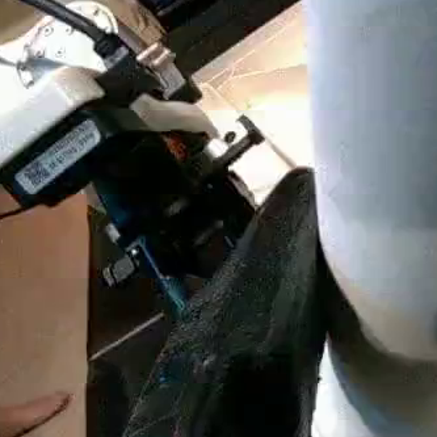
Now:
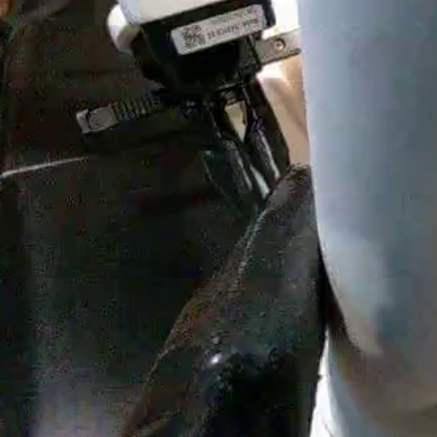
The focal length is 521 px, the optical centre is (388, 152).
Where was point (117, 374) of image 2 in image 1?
out of view
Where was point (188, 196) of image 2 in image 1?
hidden
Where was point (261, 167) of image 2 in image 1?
hidden
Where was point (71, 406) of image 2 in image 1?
out of view
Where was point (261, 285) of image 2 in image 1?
on the gripper
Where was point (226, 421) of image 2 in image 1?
on the gripper
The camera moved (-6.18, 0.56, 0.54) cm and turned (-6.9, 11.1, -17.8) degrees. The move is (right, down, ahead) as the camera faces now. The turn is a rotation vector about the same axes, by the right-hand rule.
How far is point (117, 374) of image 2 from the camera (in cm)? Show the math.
Same point in image 1: out of view, so can't triangulate
Depth ≈ 22.0 cm
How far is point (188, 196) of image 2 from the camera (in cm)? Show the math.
Same point in image 1: hidden, so can't triangulate
Depth ≈ 29.2 cm
